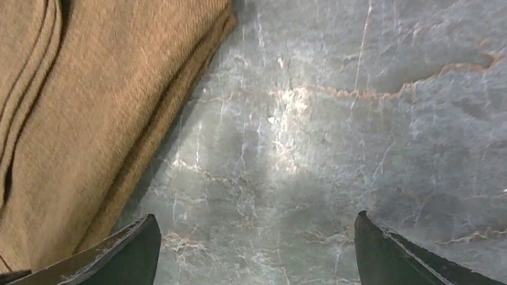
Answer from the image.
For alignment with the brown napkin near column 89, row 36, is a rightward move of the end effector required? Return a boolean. False
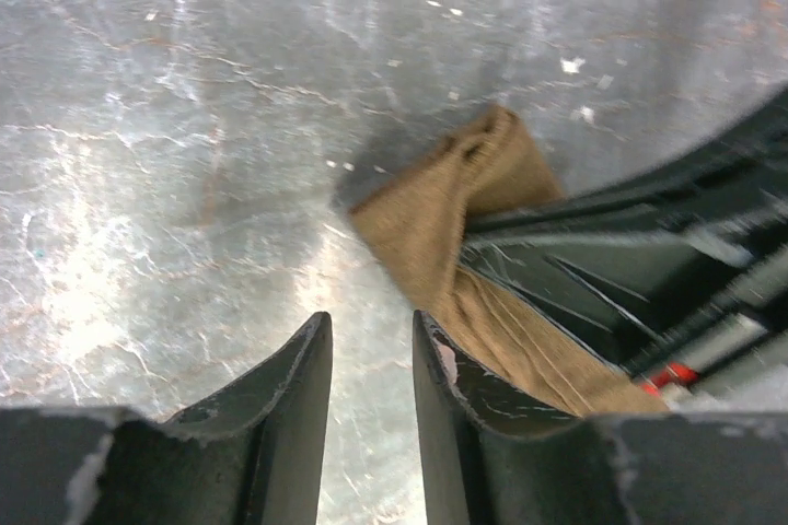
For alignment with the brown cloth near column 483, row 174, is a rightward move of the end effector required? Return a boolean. True
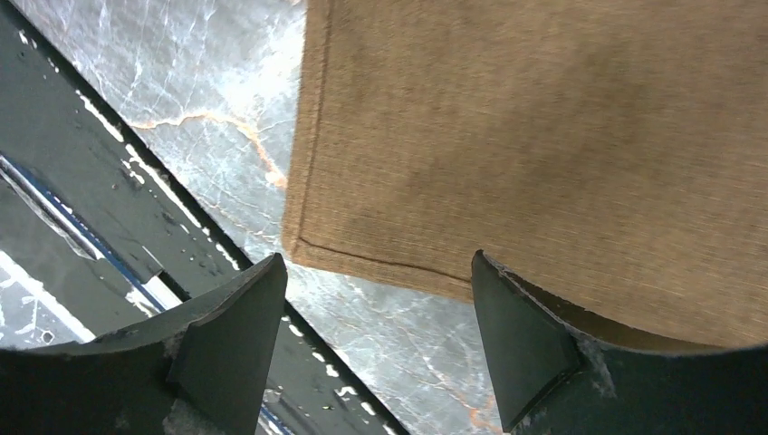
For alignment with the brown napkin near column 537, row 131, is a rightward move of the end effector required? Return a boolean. True
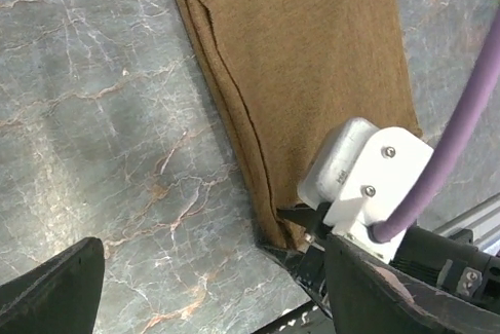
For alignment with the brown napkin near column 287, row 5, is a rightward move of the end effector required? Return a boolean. True
